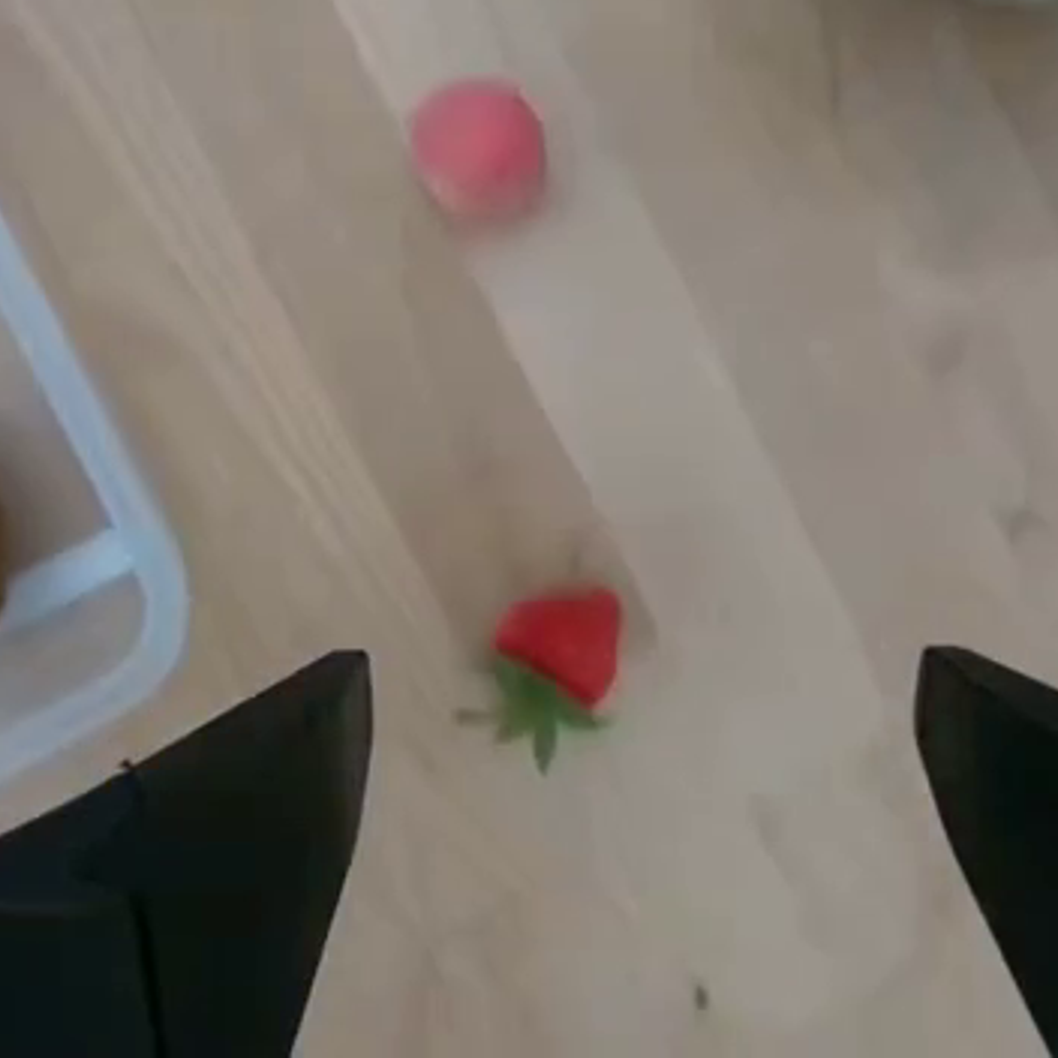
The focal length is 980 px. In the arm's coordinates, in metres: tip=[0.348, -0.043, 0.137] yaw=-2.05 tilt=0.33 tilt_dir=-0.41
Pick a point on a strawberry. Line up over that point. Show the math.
Strawberry: pixel (560, 653)
Where the gripper would land: (602, 575)
Gap right in the image: about -0.010 m
Gap up in the image: about -0.017 m
Image right, in the arm's axes = (cos(yaw), sin(yaw)) = (cos(-2.05), sin(-2.05)) = (-0.461, -0.887)
Image up, in the arm's axes = (-sin(yaw), cos(yaw)) = (0.887, -0.461)
Move = gap right * image right + gap up * image up = -0.010 * (-0.461, -0.887) + (-0.017) * (0.887, -0.461) = (-0.010, 0.017) m
New position = tip + move = (0.348, -0.043) + (-0.010, 0.017) = (0.338, -0.026) m
Distance to move = sqrt((-0.010)^2 + 0.017^2) = 0.01972 m
Lined up before moving (within 0.02 m)? 0.01972 < 0.02, so yes
